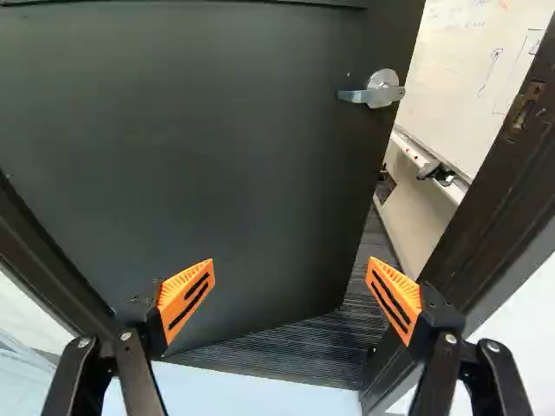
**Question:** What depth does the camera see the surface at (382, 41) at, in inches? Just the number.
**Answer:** 17.3

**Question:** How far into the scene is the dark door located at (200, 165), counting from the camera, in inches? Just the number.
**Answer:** 19.2

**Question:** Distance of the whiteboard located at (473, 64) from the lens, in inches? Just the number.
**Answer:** 28.9

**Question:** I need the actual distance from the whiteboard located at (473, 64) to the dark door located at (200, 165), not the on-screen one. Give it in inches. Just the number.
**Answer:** 40.4

